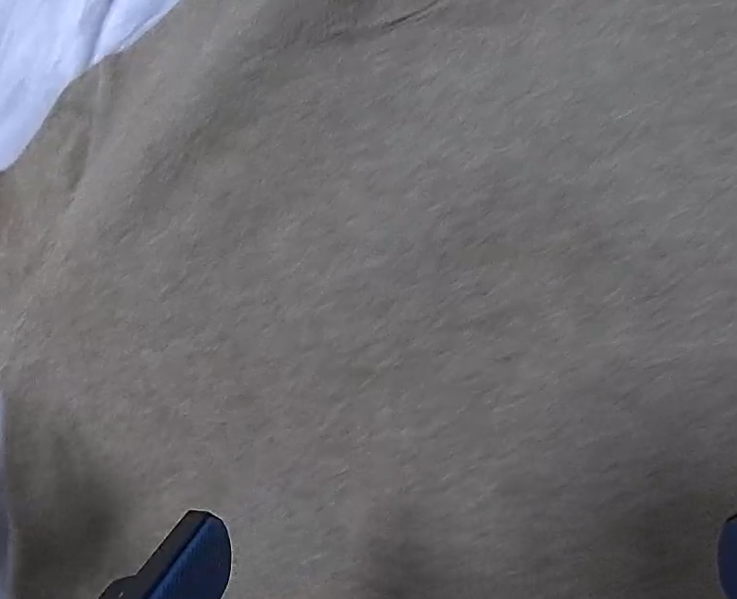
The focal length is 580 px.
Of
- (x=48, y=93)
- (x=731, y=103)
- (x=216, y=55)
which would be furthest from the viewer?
(x=48, y=93)

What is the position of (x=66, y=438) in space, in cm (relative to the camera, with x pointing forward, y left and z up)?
(24.8, 15.0, -6.2)

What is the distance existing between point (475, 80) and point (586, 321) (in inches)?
4.02

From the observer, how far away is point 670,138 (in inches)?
6.73

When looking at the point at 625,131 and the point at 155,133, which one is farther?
the point at 155,133

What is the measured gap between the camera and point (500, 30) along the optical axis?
204mm

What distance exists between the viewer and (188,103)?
262mm

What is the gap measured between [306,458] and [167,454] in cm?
6.7

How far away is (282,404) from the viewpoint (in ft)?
0.665

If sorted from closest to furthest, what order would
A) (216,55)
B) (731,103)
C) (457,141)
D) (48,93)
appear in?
1. (731,103)
2. (457,141)
3. (216,55)
4. (48,93)

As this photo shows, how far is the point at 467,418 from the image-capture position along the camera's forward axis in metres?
0.174

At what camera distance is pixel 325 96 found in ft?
0.748

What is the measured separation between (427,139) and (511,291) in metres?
0.069

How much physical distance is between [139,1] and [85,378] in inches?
9.89

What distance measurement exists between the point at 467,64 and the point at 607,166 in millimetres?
69

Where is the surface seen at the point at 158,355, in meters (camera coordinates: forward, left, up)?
(0.232, 0.089, -0.022)

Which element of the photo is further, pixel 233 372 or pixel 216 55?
pixel 216 55

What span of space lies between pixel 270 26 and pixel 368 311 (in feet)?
0.488

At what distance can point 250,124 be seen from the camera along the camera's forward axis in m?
0.239

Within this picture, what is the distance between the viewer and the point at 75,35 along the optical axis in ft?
1.163

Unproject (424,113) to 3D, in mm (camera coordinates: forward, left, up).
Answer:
(212, -20, 71)

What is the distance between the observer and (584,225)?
0.583ft

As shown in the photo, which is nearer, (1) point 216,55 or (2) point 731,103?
(2) point 731,103
